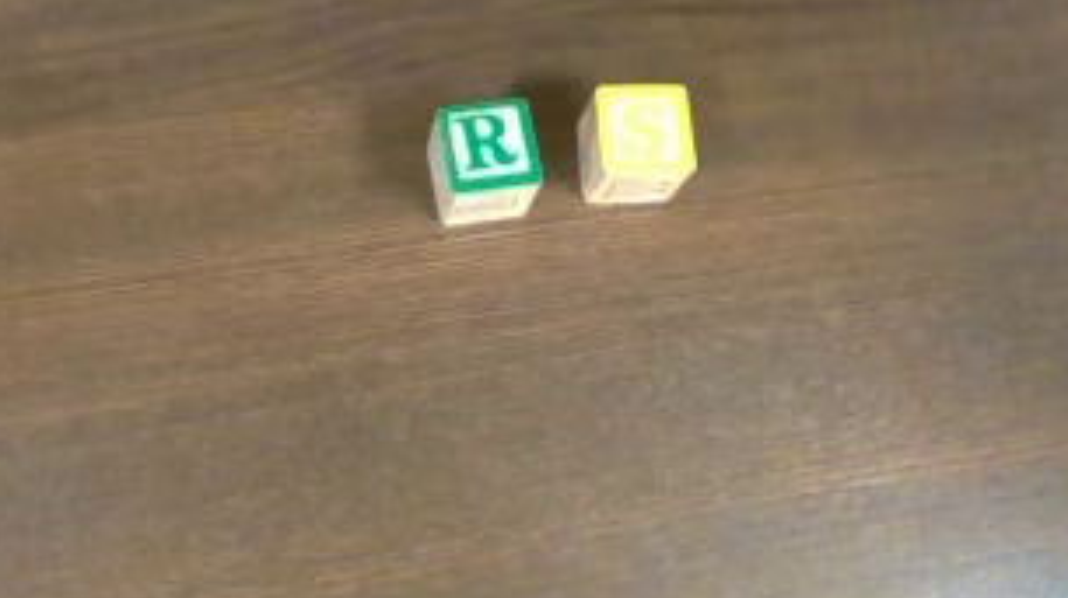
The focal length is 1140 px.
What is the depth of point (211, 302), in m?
0.369
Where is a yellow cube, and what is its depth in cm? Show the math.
Pixel: (639, 141)
Opposite edges: (639, 85), (639, 204)
Span in pixels = 204 − 85 = 119 px
Physical span ≈ 3.9 cm
Depth = focal length × physical span / span in pixels = 1140 × 3.9 / 119 = 37.4 cm
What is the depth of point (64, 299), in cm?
36.4
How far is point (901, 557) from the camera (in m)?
0.367
